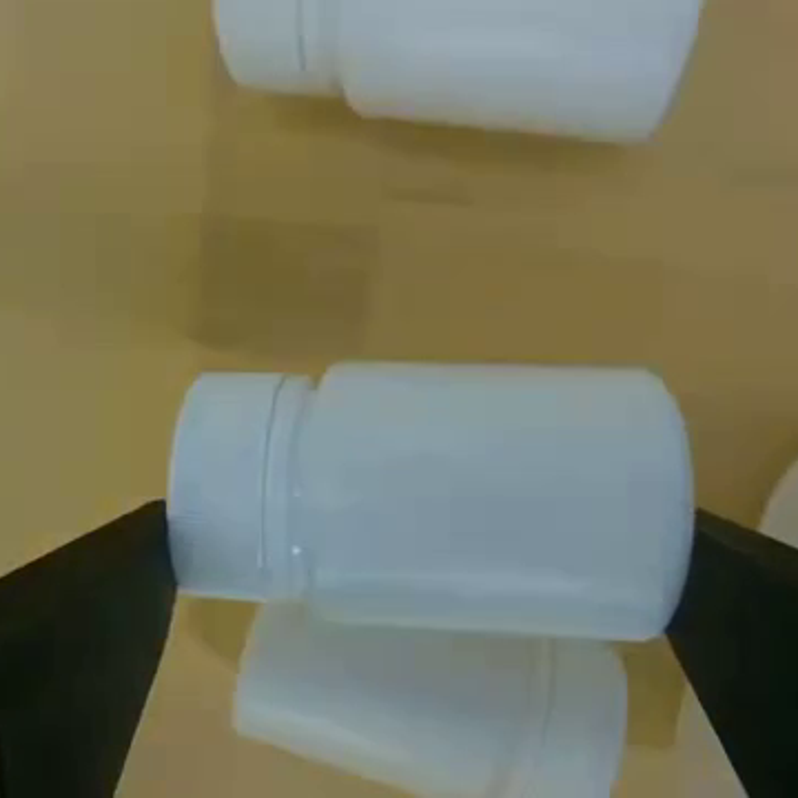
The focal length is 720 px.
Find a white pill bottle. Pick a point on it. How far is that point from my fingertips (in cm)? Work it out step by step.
Where the fingertips would meet: pixel (416, 525), depth ≈ 10.9 cm
White pill bottle: pixel (428, 497), depth ≈ 9.1 cm
Forward = object depth - fingertip depth = 9.1 - 10.9 = -1.8 cm
Right of the fingertips ≈ 0.0 cm
Down from the fingertips ≈ -0.6 cm
Straight-line distance = √(forward² + right² + down²) = √((-1.8)² + 0.0² + (-0.6)²) = 1.9 cm
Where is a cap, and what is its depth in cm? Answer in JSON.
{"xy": [278, 69], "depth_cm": 11.3}
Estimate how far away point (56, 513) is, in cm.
18.0
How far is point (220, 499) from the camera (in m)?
0.096
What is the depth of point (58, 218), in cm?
16.0
